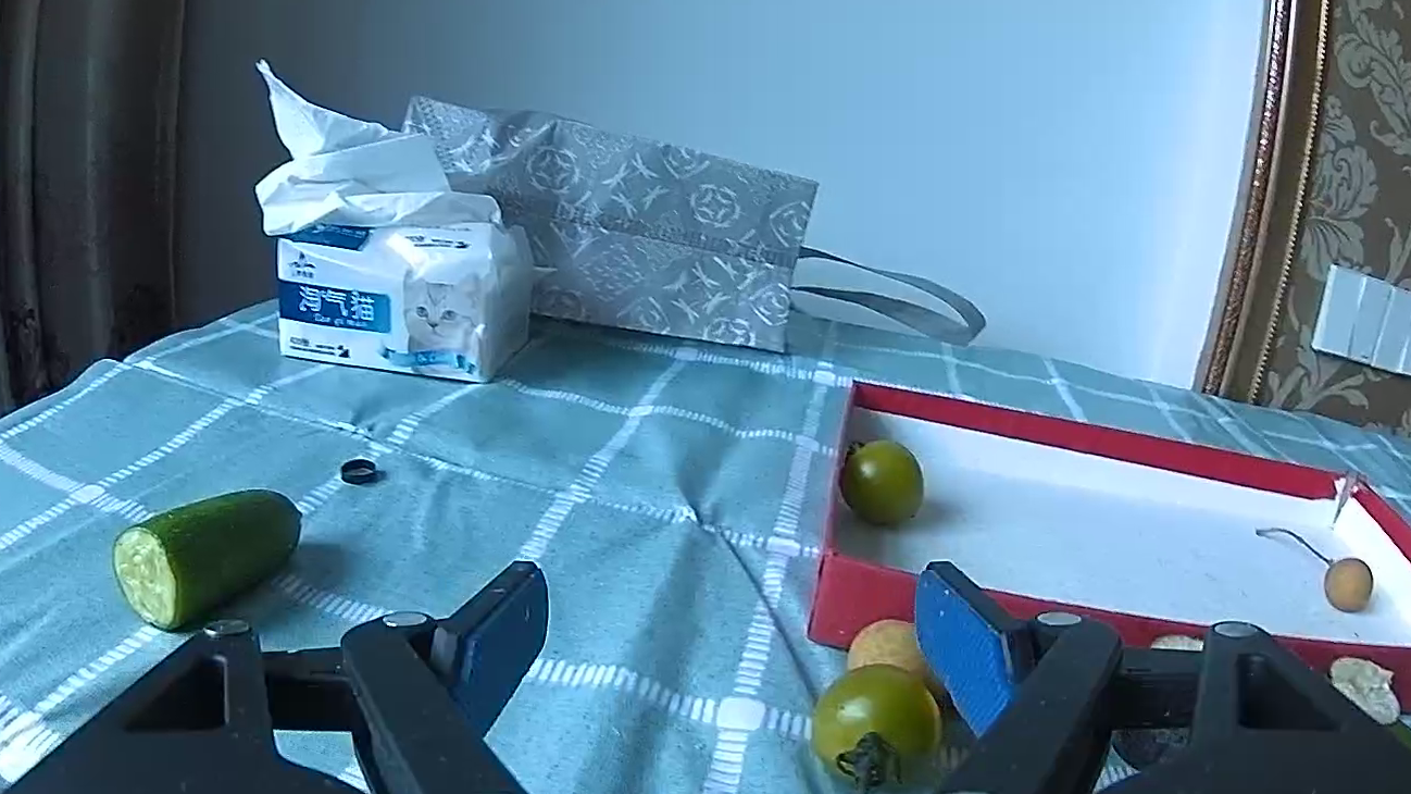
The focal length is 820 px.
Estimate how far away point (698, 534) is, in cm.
30.9
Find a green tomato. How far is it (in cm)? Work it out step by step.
Location: (878, 480)
Edges: (882, 439), (882, 525)
Apparent span = 525 - 439 = 86 px
True span ≈ 3.6 cm
Distance from the camera = focal length * true span / apparent span = 820 * 3.6 / 86 = 34.3 cm
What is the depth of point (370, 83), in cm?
82.3
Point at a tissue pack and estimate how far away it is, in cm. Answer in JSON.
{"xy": [437, 302], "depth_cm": 40.0}
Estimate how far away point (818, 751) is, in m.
0.197
